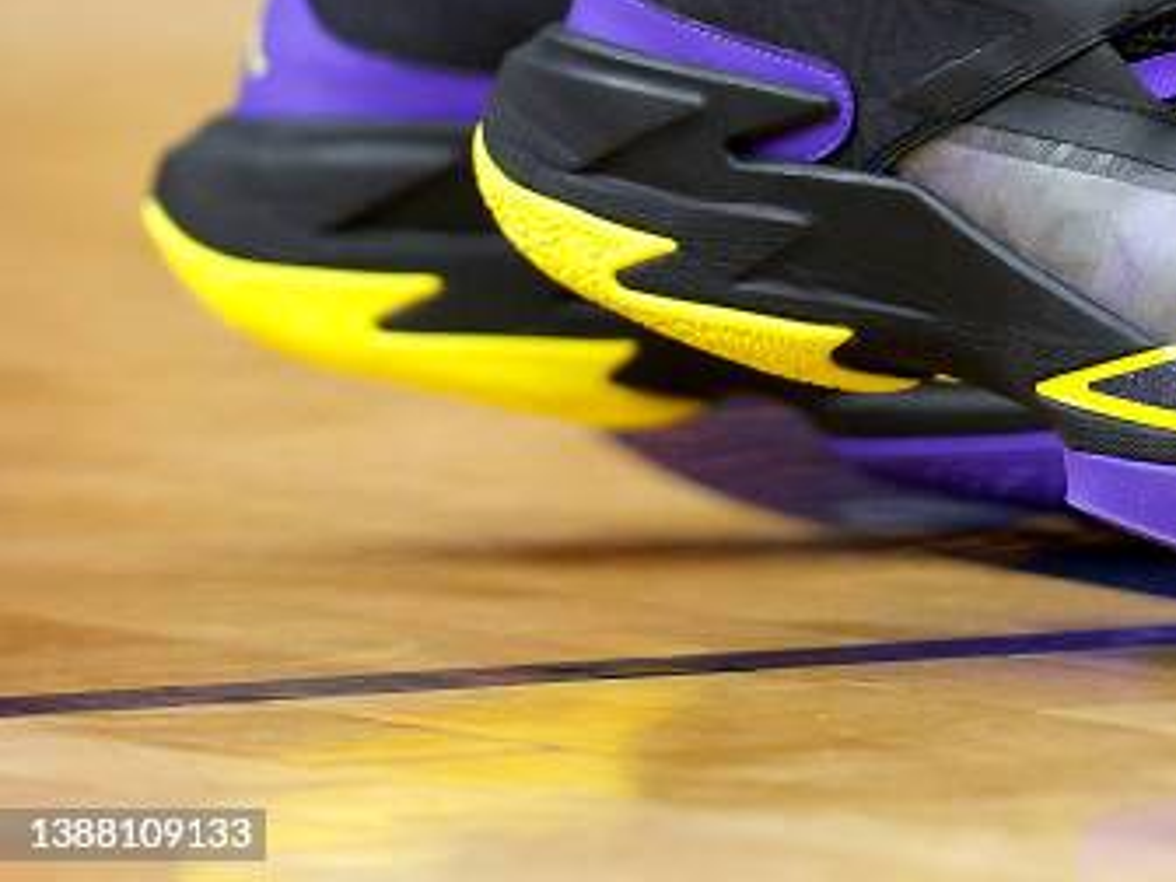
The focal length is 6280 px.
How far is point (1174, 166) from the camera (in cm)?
125.4
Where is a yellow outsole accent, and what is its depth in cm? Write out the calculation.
Position in the image: (414, 362)
Opposite edges: (155, 243), (694, 411)
Size in pixels = sqrt((694 - 155)**2 + (411 - 243)**2) = 565 px
Real size ~ 13.1 cm
Distance = focal length * real size / size in pixels = 6280 * 13.1 / 565 = 145.6 cm
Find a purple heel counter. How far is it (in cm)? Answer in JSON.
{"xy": [712, 54], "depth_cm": 131.5}
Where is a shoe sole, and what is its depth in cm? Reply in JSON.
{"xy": [1146, 491], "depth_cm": 123.6}
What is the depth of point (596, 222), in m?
1.32
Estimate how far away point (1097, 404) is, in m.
1.25
